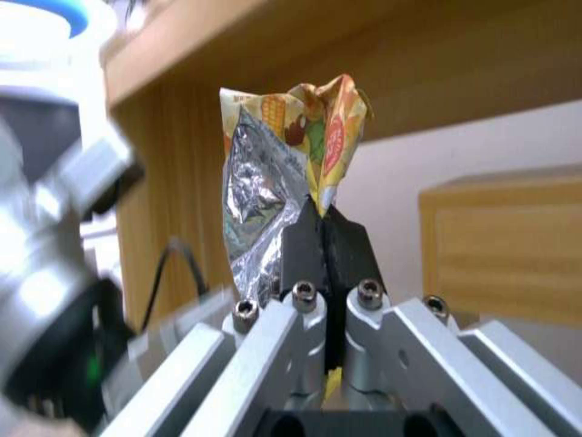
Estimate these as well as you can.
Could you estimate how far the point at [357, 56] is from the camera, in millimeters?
613 millimeters or so.
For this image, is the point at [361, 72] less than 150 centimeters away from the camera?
yes
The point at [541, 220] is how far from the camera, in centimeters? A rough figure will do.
24 centimeters from the camera.
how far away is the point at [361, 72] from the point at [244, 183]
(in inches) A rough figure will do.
Around 21 inches, point to point.
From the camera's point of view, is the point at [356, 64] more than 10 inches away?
yes
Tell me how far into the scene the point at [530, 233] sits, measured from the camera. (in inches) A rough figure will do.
Depth: 10 inches.
